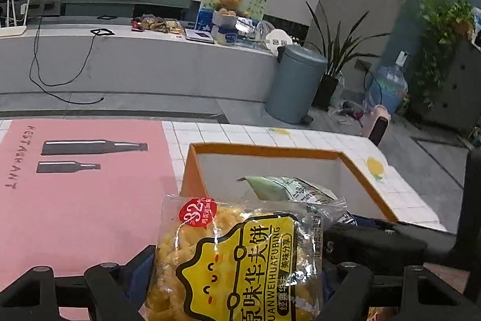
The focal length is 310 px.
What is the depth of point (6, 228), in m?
0.289
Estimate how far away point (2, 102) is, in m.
1.154
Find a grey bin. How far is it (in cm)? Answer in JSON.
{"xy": [302, 67], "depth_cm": 143.4}
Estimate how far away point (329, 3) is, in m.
1.689
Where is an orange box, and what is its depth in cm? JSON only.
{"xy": [215, 168], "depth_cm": 33.7}
